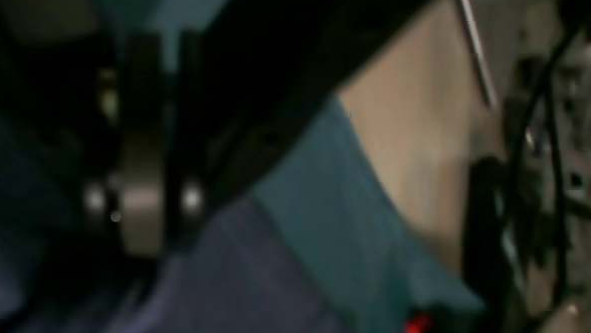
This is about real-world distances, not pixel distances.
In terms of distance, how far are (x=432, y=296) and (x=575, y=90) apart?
0.57 m

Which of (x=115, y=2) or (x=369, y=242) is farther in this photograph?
(x=369, y=242)

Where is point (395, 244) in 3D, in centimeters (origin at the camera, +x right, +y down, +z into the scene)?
(7.4, 6.0, 43.2)

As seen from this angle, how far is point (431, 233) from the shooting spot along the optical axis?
19.98 inches

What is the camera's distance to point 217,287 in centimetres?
25.3

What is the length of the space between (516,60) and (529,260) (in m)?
0.27

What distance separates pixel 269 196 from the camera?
0.30 metres

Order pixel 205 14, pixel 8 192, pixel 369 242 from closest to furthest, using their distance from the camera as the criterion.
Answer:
pixel 8 192
pixel 205 14
pixel 369 242

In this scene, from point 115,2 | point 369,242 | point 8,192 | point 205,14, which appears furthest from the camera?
point 369,242

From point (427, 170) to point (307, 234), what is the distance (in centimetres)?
21.1

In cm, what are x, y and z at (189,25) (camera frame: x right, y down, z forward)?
(-4.9, -7.0, 24.9)

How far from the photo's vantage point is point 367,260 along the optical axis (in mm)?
398

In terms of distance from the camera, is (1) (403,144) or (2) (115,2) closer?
(2) (115,2)

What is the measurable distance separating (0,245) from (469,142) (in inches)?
21.20

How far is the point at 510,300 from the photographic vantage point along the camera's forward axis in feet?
1.74

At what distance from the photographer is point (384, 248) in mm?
422

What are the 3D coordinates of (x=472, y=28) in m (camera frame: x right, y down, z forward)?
(0.179, -0.146, 0.625)

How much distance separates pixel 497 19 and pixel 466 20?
0.09 metres

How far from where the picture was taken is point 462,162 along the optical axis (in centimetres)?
59.3

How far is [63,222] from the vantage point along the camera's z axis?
0.565 ft

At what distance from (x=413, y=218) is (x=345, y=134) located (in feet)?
0.42

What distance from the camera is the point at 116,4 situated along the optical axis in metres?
0.21

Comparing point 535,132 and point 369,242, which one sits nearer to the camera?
point 369,242
